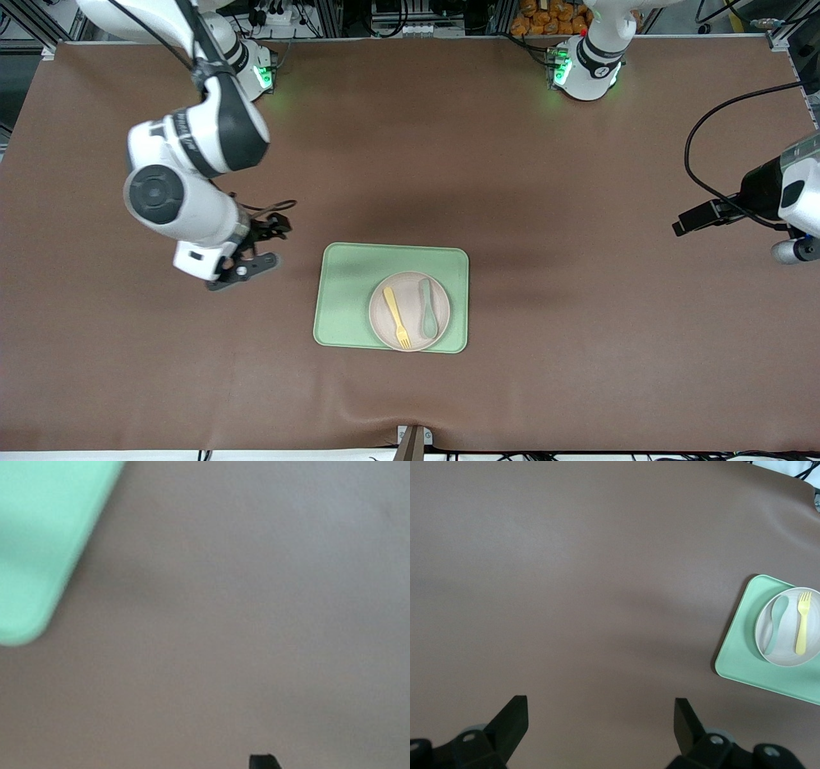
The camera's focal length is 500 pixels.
Measured at the fingertips, my distance to the tray at pixel (5, 493) is 26 cm.
